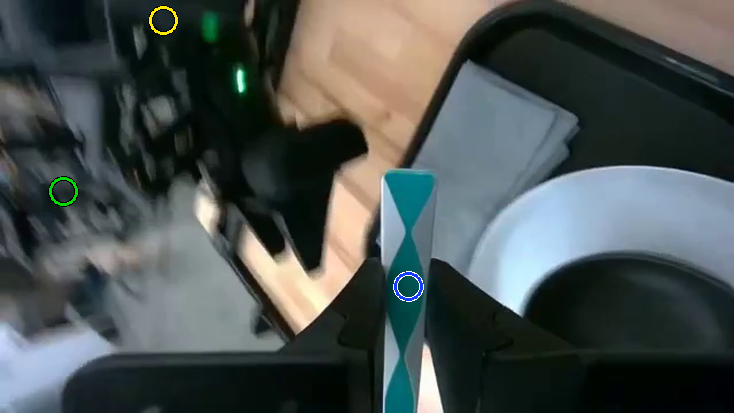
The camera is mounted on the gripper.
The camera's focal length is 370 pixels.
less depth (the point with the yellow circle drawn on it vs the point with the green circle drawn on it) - the point with the yellow circle drawn on it
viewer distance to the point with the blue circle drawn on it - 10 centimetres
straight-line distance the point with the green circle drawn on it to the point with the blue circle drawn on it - 428 centimetres
